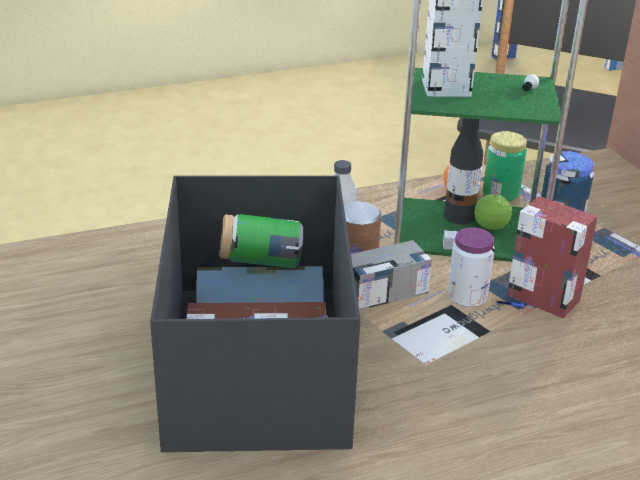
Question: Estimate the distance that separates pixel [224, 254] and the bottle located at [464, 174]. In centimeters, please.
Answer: 52

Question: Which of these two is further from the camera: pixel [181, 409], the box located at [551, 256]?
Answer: box located at [551, 256]

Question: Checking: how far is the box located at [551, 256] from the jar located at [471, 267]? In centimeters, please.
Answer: 13

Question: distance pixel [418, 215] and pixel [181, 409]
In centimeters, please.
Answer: 74

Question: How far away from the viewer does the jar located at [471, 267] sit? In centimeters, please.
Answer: 157

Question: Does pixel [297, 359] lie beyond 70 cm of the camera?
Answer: Yes

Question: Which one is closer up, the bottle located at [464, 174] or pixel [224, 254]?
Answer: pixel [224, 254]

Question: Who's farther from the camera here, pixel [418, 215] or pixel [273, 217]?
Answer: pixel [418, 215]

